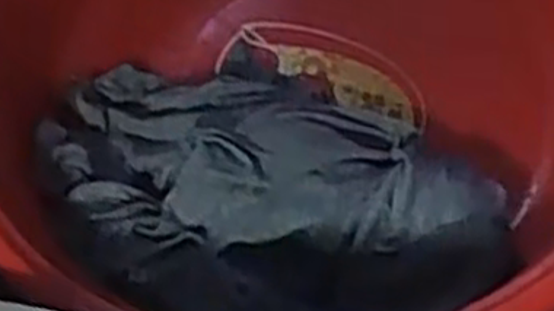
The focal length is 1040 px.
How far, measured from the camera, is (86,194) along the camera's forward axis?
751mm

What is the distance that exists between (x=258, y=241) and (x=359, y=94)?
0.631 feet

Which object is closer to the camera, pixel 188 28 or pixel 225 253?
pixel 225 253

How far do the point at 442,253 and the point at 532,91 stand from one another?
33.4cm

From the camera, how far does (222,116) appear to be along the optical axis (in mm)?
771

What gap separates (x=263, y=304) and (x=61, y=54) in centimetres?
47.9

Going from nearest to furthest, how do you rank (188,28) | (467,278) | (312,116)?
(467,278)
(312,116)
(188,28)

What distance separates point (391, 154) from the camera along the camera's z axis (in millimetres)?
783

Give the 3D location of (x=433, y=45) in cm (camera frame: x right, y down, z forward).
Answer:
(14.6, -10.2, 97.8)

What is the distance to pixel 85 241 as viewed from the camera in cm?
72.7

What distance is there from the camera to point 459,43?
96.9 cm

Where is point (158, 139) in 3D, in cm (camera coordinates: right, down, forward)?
(-9.2, -1.2, 80.8)

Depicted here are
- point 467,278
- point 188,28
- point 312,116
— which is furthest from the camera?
point 188,28

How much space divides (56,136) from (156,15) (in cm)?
29.6

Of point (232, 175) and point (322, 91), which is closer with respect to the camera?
point (232, 175)

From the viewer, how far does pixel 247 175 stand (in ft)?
2.415

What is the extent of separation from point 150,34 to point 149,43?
0.035 ft

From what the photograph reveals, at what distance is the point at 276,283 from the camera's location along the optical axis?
710mm

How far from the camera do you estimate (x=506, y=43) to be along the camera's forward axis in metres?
0.949

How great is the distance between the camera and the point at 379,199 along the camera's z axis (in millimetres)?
732

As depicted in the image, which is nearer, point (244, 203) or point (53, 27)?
point (244, 203)

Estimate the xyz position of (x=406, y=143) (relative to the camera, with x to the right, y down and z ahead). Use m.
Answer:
(0.097, -0.009, 0.791)

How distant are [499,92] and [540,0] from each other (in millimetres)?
118
